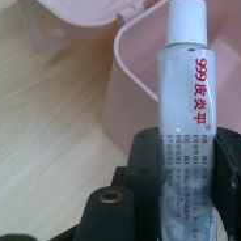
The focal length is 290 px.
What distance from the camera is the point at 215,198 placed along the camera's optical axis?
9.3 centimetres

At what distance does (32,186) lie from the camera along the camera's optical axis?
26.4 cm

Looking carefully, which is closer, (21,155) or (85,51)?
(21,155)

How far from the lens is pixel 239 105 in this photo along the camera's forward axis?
0.335 meters

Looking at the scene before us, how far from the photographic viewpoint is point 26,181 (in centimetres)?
26.5

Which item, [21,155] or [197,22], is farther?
[21,155]

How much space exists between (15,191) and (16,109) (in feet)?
0.256

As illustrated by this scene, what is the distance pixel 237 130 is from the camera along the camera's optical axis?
0.321 metres

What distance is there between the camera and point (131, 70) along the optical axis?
0.281 m

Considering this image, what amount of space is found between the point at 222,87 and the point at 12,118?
0.236 meters

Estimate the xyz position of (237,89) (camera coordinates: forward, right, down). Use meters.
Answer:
(0.343, 0.147, -0.039)

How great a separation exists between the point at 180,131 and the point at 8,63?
0.252m

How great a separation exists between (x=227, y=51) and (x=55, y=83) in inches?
8.63

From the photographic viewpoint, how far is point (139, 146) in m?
0.092

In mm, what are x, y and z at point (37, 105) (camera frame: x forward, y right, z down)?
(292, -80, -14)

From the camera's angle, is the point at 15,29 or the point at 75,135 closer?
the point at 75,135

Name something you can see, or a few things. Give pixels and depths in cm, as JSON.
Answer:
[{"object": "white ointment tube", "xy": [190, 114], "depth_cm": 9.6}]

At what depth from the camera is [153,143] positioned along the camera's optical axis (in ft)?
0.306
